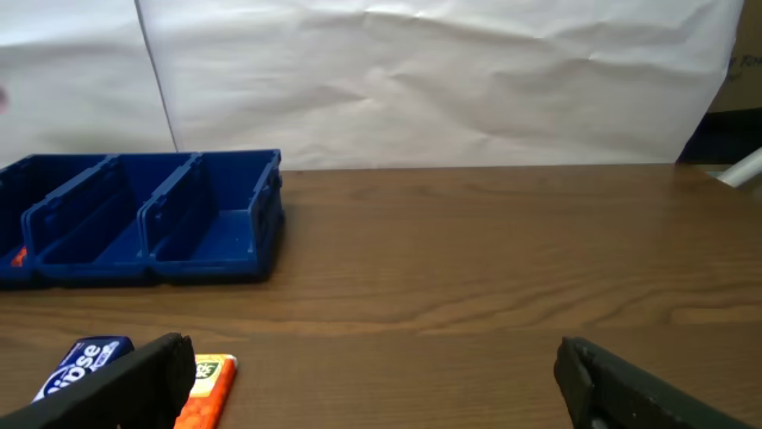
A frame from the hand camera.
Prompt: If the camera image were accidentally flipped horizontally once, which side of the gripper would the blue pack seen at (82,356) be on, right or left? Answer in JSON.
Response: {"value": "right"}

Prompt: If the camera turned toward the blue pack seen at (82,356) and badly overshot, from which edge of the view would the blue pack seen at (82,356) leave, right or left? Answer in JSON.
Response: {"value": "right"}

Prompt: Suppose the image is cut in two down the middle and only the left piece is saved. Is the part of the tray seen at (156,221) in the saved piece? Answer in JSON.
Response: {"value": "yes"}

